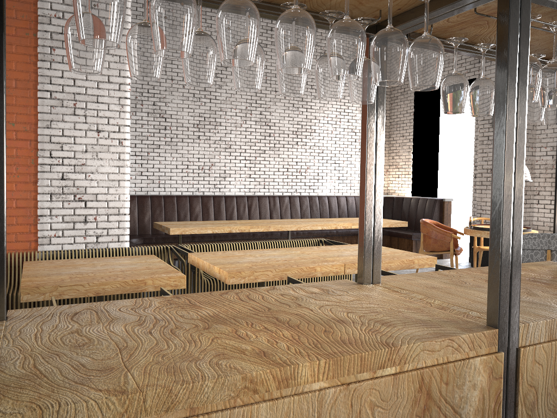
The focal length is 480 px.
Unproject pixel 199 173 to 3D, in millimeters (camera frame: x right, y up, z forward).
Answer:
(-1452, 476, 8909)

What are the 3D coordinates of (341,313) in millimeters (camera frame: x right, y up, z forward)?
(179, -326, 1372)

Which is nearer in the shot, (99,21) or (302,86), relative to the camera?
(99,21)

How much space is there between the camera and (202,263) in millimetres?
3952

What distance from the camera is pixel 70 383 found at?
2.86 ft

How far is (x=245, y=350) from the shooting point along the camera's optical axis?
3.47 feet

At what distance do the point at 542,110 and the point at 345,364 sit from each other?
4.86 ft

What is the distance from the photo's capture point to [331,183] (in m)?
10.2

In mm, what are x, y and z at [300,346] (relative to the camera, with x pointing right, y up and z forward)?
(50, -334, 1094)

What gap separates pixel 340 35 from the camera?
1.18 meters

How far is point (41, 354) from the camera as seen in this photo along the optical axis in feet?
3.34

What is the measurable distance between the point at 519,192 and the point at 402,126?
9.57 m

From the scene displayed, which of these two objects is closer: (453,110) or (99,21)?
(99,21)

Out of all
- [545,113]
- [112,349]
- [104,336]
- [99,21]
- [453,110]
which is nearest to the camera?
[99,21]

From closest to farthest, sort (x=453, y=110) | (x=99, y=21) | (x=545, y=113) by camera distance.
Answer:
(x=99, y=21) → (x=453, y=110) → (x=545, y=113)

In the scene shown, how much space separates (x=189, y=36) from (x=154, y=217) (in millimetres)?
7294

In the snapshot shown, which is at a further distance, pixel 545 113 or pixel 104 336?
pixel 545 113

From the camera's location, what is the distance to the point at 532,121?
2.02m

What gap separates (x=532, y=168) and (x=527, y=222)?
851 mm

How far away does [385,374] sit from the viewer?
1.09m

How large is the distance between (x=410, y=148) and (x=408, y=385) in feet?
31.4

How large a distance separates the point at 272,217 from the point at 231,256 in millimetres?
4869

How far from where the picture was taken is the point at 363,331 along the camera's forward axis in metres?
1.21
